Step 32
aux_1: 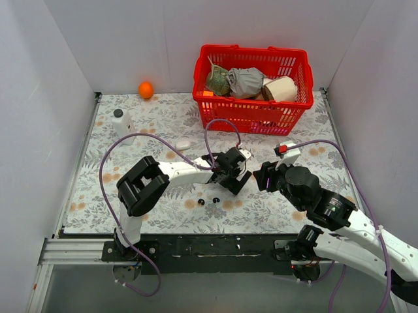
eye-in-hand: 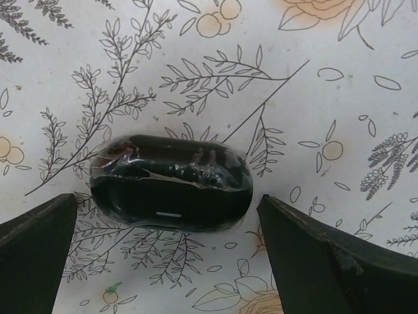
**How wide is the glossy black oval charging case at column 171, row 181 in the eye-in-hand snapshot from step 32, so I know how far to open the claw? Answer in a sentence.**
The real width of the glossy black oval charging case at column 171, row 181 in the eye-in-hand snapshot from step 32 is roughly 3.6 cm.

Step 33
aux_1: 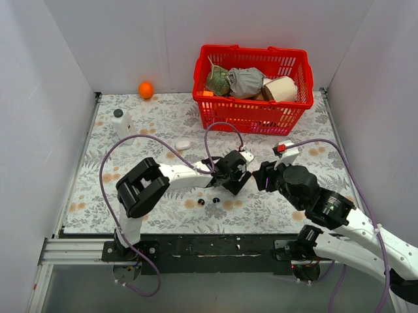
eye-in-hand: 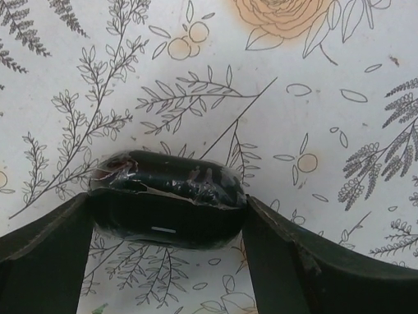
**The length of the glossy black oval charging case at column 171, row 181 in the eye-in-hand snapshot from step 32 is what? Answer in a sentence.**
The longest visible dimension of the glossy black oval charging case at column 171, row 181 in the eye-in-hand snapshot from step 32 is 6.5 cm.

